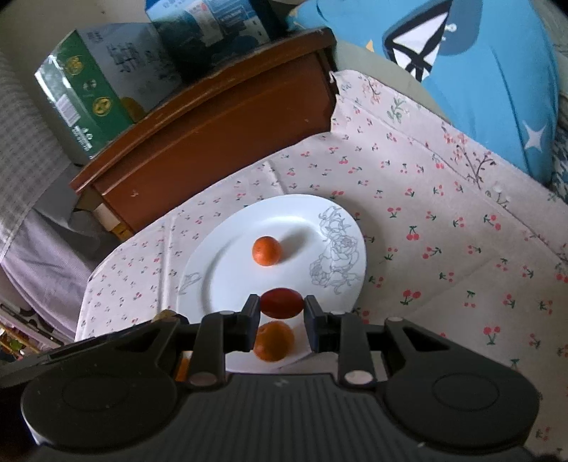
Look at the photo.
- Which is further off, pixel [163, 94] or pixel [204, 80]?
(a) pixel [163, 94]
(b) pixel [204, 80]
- (a) pixel [163, 94]
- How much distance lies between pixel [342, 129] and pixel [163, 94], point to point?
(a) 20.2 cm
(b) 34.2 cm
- (b) 34.2 cm
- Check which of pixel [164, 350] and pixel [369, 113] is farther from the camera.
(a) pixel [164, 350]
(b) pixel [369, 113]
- (b) pixel [369, 113]
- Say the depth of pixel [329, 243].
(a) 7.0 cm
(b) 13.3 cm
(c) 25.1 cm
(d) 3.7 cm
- (c) 25.1 cm
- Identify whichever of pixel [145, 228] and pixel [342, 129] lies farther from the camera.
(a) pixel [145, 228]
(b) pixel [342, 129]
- (a) pixel [145, 228]
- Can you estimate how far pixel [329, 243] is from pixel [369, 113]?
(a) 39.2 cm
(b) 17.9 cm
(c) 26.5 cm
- (b) 17.9 cm
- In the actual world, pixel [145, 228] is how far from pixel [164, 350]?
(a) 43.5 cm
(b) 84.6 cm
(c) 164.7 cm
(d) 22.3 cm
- (a) 43.5 cm
